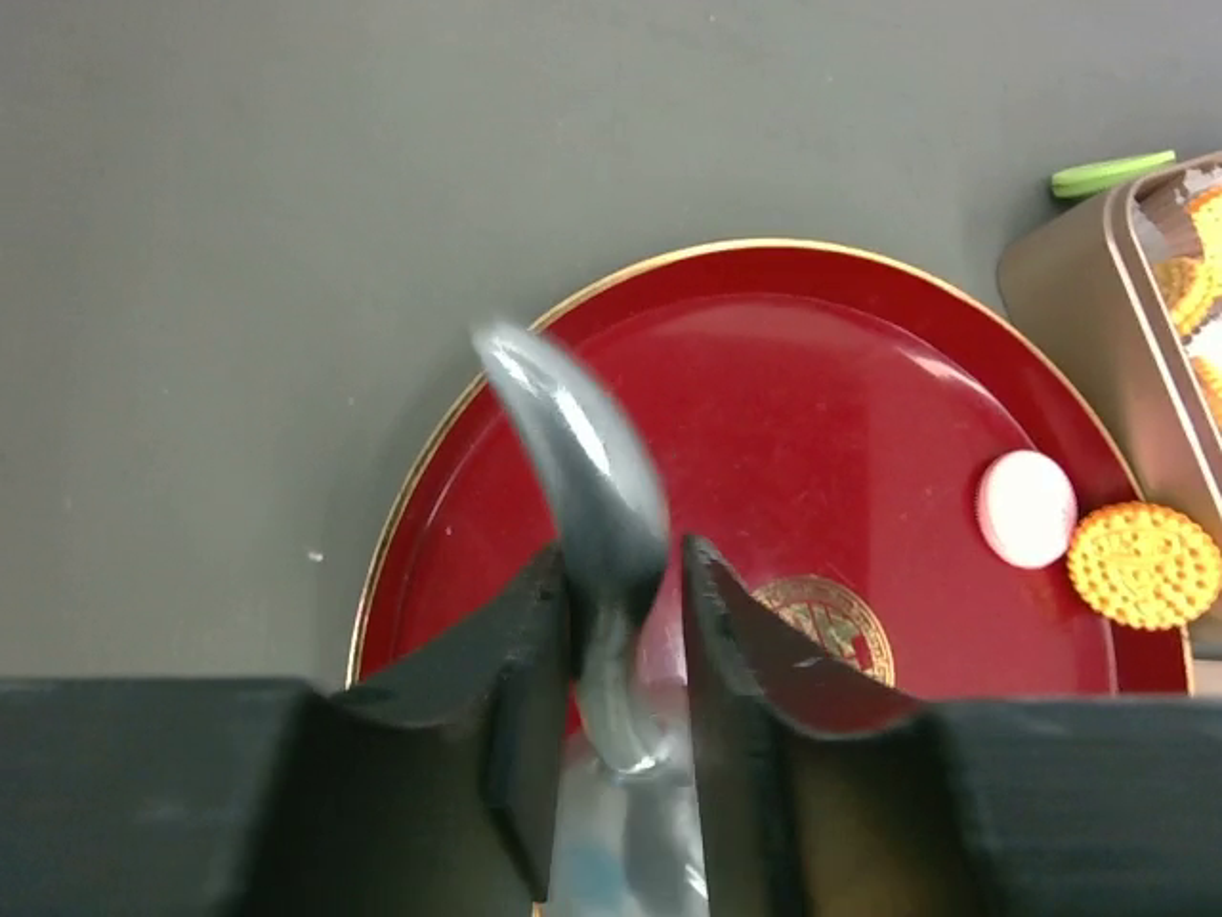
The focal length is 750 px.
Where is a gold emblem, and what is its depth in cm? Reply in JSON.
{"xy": [816, 606], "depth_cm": 26.5}
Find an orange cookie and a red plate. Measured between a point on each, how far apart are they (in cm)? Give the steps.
Orange cookie: at (1142, 562), depth ≈ 27.5 cm
Red plate: at (821, 396), depth ≈ 28.0 cm
Offset in the image plane ≈ 13.4 cm
Depth offset = 28.0 − 27.5 = 0.5 cm
Total distance = √(offset in the image plane² + depth offset²) = √(13.4² + 0.5²) = 13.4 cm
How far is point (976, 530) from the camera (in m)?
0.289
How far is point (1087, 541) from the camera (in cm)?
28.4
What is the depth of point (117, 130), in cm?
22.8
